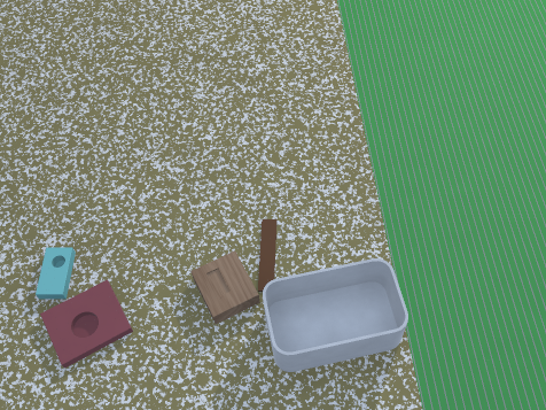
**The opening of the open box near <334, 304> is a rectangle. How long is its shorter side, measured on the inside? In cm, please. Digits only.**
9

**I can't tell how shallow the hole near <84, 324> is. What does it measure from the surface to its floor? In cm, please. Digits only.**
1

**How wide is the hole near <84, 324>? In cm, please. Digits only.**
3

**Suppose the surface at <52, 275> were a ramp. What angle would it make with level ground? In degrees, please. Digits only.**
0

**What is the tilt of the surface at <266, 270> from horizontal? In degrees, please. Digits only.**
0

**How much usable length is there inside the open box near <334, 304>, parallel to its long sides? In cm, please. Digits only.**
16

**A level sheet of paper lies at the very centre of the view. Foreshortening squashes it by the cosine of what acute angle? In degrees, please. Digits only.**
32

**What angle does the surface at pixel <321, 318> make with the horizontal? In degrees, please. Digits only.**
0

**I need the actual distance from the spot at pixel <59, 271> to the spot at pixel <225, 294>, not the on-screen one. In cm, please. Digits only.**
23

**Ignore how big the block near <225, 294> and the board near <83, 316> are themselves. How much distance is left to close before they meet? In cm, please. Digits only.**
10

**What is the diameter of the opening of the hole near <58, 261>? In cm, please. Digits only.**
2

